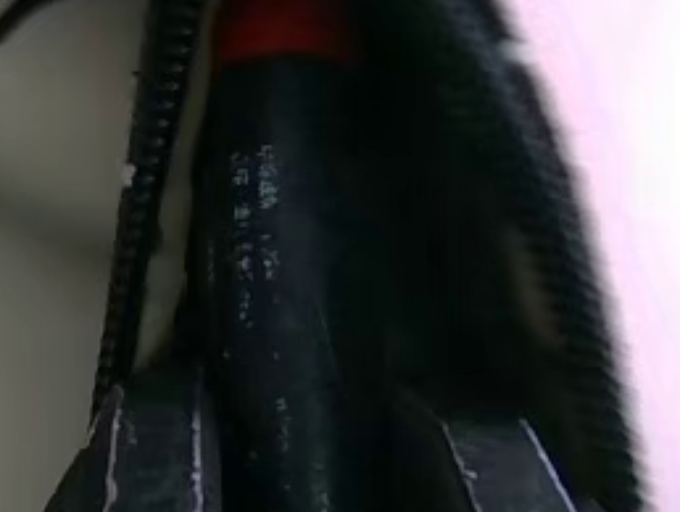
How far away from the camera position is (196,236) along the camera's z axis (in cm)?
9.6

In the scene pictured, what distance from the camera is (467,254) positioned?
9.5cm

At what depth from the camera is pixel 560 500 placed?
71mm

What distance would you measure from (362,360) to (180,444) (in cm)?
1.9

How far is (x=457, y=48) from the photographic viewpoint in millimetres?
96

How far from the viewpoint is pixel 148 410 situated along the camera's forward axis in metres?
0.079

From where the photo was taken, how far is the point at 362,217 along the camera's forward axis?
94 millimetres

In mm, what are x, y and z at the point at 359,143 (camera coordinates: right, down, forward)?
(2, -10, 97)

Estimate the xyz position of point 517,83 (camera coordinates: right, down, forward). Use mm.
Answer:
(16, -16, 97)

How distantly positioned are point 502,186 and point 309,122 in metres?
0.018

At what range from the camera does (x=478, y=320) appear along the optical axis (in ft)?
0.305

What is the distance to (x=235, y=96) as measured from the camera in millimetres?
97

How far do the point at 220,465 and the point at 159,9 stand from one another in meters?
0.045

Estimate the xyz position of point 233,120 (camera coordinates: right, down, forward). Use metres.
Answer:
(-0.010, -0.013, 0.096)

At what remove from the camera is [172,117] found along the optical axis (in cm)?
9.9

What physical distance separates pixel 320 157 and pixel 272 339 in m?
0.018
